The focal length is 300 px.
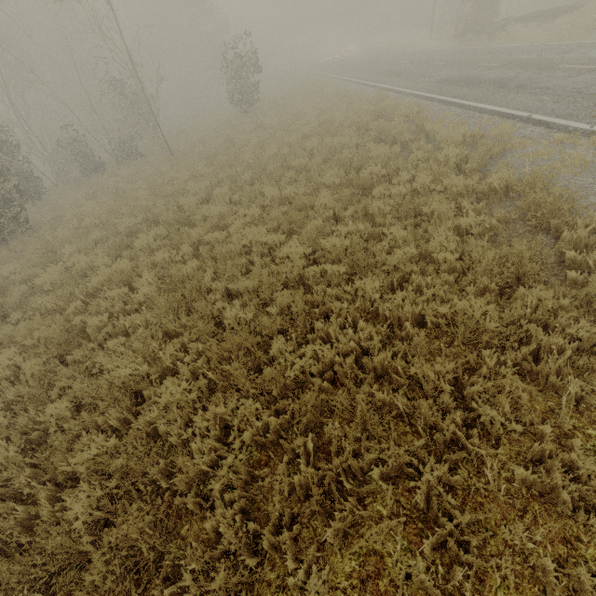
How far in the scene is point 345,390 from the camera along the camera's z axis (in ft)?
13.3

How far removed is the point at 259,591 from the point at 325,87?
30.3m

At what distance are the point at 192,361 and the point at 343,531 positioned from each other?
132 inches

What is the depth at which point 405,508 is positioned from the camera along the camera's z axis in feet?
9.73

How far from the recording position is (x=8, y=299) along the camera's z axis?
818 centimetres

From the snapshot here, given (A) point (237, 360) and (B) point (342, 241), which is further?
(B) point (342, 241)

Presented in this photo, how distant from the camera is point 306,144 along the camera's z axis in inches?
486

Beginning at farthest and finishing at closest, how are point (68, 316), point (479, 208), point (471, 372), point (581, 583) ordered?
point (68, 316)
point (479, 208)
point (471, 372)
point (581, 583)

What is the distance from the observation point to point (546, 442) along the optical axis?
9.57ft

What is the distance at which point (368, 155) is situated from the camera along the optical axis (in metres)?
9.33

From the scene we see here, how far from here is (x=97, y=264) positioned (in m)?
8.68

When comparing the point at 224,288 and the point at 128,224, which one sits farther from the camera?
the point at 128,224

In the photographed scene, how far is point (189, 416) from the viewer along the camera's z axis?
13.6 feet

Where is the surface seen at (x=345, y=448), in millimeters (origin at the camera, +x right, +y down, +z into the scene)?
(569, 1784, 3535)

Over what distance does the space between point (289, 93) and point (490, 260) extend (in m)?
29.1

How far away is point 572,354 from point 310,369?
10.4 ft

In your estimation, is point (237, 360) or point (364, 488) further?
point (237, 360)

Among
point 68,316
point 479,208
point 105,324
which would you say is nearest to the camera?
point 479,208

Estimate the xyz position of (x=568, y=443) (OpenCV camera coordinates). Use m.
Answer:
(2.66, 1.43, 2.93)

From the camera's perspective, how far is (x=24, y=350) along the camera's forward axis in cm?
636

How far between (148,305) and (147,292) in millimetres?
556
